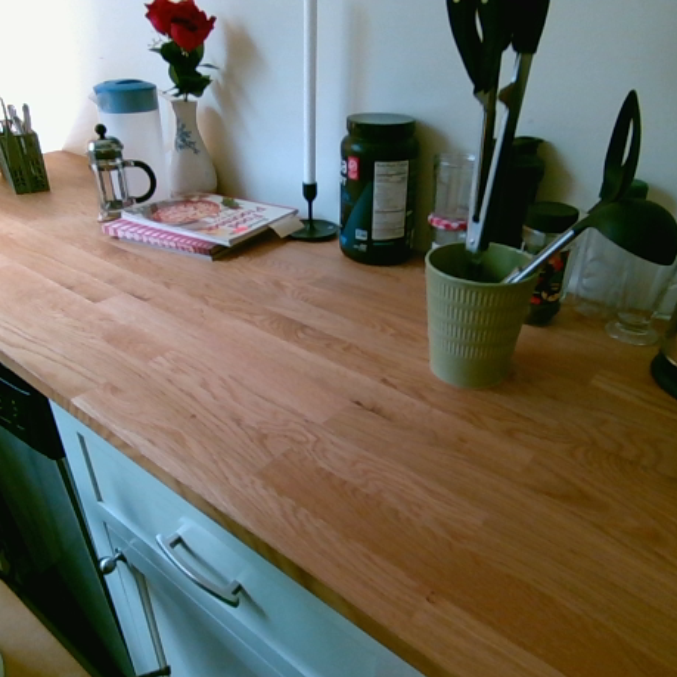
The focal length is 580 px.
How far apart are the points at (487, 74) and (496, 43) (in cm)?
2.7
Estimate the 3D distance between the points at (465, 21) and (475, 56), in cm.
3.3
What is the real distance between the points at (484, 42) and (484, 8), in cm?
3.0
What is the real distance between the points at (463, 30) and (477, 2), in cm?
3.0
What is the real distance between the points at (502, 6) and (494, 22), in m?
0.014
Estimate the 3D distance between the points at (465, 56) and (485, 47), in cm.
2.5
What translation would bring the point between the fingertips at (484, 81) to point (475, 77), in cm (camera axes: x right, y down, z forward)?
-1.1, 0.1, -1.0
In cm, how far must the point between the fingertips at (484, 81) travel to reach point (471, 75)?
1.7
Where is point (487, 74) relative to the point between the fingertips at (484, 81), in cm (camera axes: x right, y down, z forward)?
-0.2, 0.3, -2.1
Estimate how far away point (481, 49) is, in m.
0.534
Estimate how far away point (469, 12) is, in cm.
51.3
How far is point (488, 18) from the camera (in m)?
0.507
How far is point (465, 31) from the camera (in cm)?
53.0
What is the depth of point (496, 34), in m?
0.522
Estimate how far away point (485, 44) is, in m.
0.528
